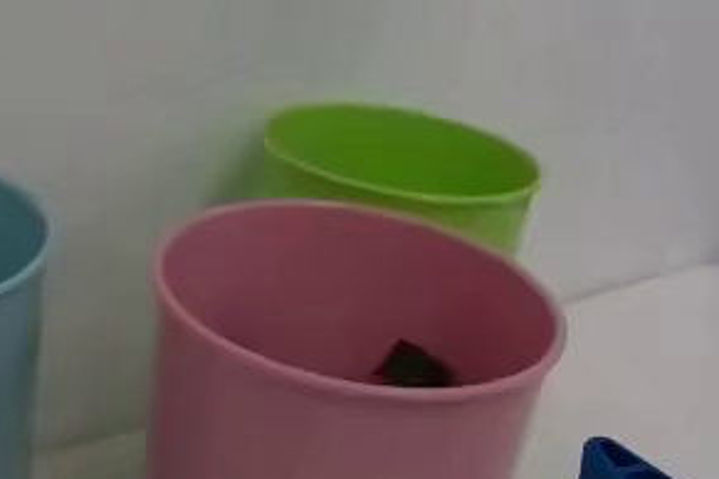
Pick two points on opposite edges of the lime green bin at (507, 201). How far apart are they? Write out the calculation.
Real span ≈ 16.3 cm
Edge pixels: (266, 136), (533, 199)
Span in the image = √((533 - 266)² + (199 - 136)²) = 274 px
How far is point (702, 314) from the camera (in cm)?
91.7
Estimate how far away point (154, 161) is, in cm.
58.6
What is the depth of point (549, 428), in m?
0.71
